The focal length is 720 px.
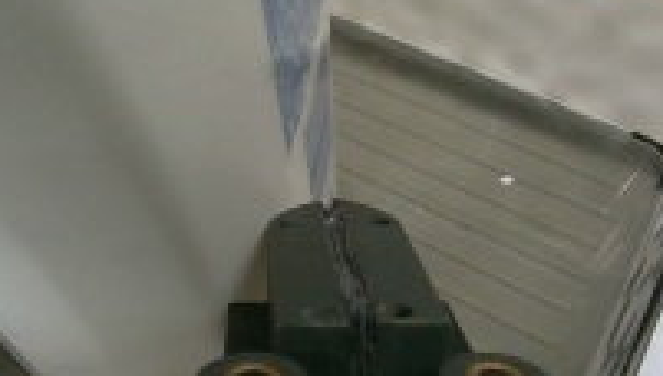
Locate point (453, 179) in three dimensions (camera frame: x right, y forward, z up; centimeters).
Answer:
(3.3, 20.0, 0.2)

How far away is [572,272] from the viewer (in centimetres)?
18.6

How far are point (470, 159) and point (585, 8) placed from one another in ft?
0.156

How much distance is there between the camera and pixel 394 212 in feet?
0.637

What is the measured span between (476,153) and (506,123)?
0.044 feet

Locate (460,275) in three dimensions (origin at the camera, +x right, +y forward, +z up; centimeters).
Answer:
(3.2, 18.5, -2.2)

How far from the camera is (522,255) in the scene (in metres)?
0.188

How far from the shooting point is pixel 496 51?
0.210 metres

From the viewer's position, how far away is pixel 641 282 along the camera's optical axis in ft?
0.553

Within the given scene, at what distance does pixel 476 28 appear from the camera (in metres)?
0.208

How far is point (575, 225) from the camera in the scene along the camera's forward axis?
19.3 cm

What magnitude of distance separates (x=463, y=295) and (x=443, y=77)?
69 mm

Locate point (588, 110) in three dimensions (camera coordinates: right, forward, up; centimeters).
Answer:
(7.1, 20.8, 2.1)

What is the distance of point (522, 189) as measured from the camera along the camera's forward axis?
0.652 feet

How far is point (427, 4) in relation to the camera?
0.211 m

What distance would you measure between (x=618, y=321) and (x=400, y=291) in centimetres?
10.6
